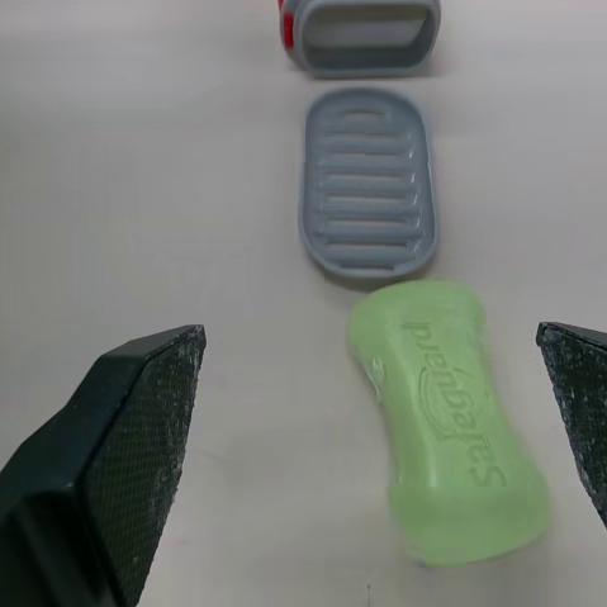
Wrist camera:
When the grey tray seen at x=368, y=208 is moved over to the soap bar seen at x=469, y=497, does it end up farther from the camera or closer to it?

closer

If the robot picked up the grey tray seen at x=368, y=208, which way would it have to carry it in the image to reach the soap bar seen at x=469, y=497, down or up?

down

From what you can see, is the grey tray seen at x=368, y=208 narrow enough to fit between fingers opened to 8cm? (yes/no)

yes

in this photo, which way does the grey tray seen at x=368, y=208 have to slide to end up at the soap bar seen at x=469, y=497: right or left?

right

